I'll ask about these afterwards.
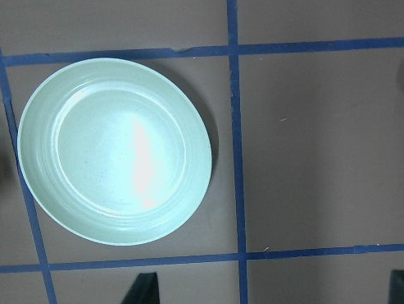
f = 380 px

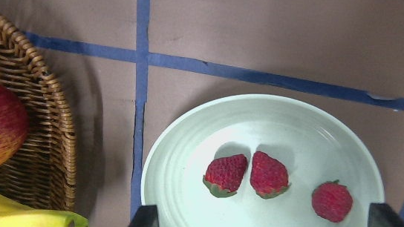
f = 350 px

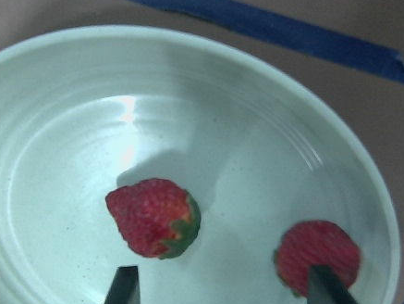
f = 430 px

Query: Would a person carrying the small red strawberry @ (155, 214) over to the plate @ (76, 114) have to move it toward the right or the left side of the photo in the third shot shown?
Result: left
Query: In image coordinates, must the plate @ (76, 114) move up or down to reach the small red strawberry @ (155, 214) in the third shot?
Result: down
